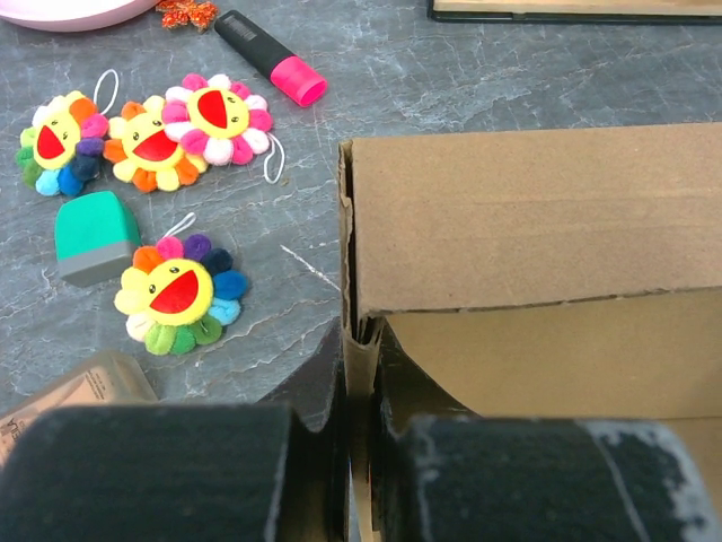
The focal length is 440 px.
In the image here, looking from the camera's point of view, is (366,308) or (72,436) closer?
(72,436)

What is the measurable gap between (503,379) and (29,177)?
31.8cm

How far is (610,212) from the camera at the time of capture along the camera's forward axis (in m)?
0.096

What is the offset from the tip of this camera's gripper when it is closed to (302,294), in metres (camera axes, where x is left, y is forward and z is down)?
(0.038, 0.122, -0.005)

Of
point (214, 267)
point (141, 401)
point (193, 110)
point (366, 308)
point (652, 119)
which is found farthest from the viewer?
point (652, 119)

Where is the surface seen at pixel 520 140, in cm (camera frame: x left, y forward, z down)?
(-3.8, 10.9, -3.3)

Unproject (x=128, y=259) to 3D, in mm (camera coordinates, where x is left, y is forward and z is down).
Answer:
(142, 261, -8)

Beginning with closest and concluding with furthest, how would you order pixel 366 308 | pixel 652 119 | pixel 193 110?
pixel 366 308 < pixel 193 110 < pixel 652 119

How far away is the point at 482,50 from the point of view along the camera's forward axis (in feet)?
1.102

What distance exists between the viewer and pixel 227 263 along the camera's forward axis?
0.264 metres

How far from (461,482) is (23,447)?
0.033m

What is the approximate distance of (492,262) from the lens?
0.288 ft

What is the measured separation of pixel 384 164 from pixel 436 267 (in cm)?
3.2

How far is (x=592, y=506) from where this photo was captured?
3.0 cm

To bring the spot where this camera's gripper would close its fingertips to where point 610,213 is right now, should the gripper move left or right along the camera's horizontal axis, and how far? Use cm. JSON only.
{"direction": "right", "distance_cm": 5.5}

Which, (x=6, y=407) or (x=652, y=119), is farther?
(x=652, y=119)

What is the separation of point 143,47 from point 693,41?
1.394ft

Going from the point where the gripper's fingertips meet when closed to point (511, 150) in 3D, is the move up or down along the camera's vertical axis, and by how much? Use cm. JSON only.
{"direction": "up", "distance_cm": 4.8}

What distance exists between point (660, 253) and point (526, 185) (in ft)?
0.100

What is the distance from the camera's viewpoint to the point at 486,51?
33.5cm

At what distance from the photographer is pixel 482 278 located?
0.281 feet

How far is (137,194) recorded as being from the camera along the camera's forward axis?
29.5 centimetres

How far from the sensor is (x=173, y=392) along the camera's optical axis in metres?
0.252

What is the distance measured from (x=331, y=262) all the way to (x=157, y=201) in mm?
125

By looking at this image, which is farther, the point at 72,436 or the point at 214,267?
the point at 214,267

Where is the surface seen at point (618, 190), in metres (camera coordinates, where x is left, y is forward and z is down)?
(-0.057, 0.099, -0.019)

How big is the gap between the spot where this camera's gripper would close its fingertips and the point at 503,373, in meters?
0.071
